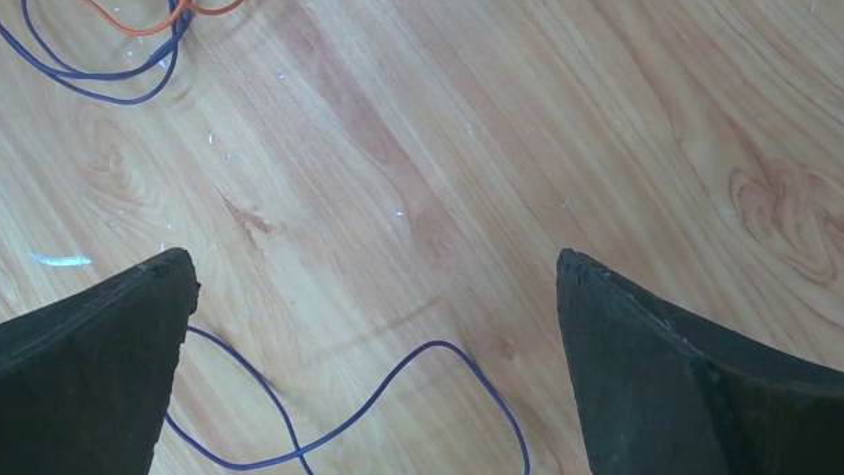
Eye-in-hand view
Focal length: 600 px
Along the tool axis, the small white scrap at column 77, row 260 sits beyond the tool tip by seven centimetres.
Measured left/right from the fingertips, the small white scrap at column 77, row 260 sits fourteen centimetres to the left.
